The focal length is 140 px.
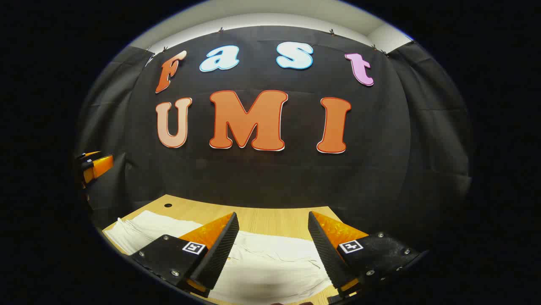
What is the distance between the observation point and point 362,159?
652 millimetres

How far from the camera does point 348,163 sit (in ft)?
2.156

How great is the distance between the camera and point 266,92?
0.544m

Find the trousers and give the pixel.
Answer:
(271,271)

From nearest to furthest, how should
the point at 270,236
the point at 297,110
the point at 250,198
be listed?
the point at 270,236 < the point at 297,110 < the point at 250,198

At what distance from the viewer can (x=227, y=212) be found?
2.097 feet

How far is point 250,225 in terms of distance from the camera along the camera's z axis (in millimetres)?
543

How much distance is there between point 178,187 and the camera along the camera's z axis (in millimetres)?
627

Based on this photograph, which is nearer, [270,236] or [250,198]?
[270,236]

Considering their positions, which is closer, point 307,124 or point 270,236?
point 270,236

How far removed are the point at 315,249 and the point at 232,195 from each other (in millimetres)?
520

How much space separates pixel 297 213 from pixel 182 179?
0.676 metres

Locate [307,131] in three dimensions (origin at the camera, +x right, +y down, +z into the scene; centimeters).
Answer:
(16.7, -12.8, 60.1)

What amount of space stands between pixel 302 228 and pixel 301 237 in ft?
0.226

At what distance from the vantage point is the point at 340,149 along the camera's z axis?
0.628m

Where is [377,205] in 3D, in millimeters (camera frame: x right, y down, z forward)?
(683, 359, 614)

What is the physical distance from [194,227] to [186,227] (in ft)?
0.128

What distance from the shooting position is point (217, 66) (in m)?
0.517
